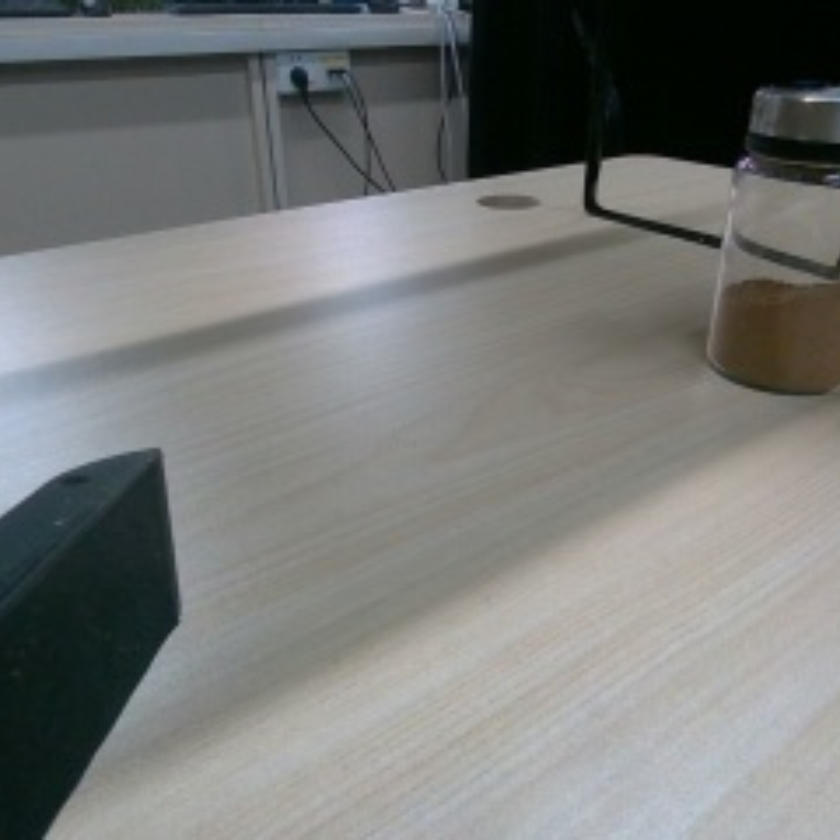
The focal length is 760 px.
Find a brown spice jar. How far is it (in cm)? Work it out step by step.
Position in the image: (789, 327)
Edges: (789, 285), (789, 390)
Size in pixels = 390 − 285 = 105 px
Physical size ≈ 4.1 cm
Depth = focal length × physical size ÷ size in pixels = 760 × 4.1 ÷ 105 = 29.7 cm
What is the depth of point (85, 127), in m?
1.451
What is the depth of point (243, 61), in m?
1.564
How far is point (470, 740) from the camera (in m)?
0.156
